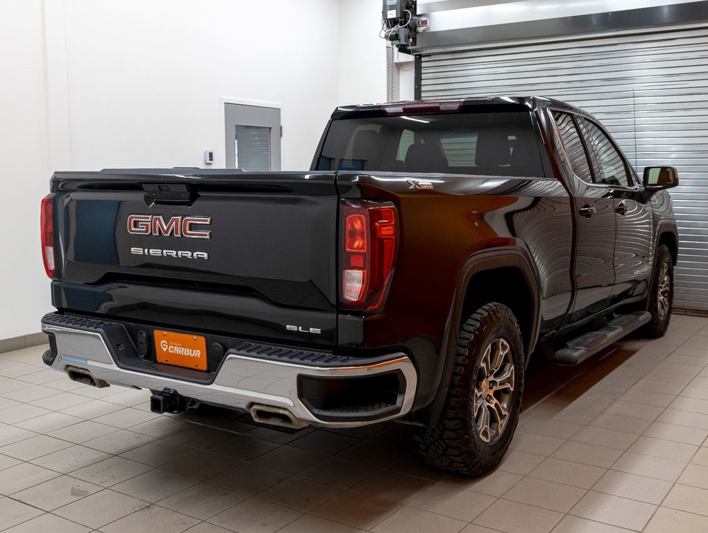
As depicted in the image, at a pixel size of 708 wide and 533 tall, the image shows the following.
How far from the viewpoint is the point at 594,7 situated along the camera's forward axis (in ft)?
26.3

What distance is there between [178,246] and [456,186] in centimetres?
114

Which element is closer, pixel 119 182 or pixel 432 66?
pixel 119 182

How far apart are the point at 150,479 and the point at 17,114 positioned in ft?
12.9

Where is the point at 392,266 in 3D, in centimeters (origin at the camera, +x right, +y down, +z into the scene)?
(14, 0, 258)

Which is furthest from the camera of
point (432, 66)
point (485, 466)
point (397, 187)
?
point (432, 66)

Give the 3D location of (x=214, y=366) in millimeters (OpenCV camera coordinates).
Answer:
(-540, 389, 2836)

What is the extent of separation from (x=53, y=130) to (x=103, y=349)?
385cm

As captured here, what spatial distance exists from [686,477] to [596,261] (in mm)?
1466

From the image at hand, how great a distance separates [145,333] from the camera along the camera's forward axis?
3.03m

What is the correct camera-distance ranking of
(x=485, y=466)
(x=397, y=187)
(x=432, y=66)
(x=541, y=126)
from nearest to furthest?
1. (x=397, y=187)
2. (x=485, y=466)
3. (x=541, y=126)
4. (x=432, y=66)

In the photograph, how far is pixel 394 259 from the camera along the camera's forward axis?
8.49 ft

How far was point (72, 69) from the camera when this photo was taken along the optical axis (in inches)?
252

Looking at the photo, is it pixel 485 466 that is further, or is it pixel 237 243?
pixel 485 466

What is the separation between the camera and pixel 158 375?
9.40ft

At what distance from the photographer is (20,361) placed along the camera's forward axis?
18.5 ft

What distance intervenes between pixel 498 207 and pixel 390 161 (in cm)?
122

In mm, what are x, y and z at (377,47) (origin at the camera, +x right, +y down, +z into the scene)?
(317, -2898, 9680)

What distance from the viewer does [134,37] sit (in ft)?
22.8

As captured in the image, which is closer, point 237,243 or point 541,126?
point 237,243

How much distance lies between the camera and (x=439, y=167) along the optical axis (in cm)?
418

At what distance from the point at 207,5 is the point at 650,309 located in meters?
5.37

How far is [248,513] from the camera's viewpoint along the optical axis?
9.66 ft
